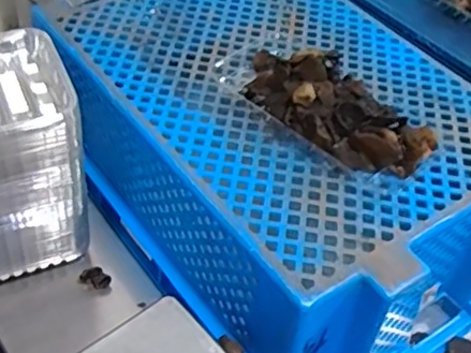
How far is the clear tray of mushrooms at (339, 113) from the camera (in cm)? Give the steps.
Edge pixels: (248, 50), (416, 170)
Actual size: about 21.4 cm
Size in the image = sqrt((416 - 248)^2 + (170 - 50)^2) = 206 px
Focal length: about 640 px
Distance from the camera = focal length * actual size / size in the image = 640 * 21.4 / 206 = 66.5 cm
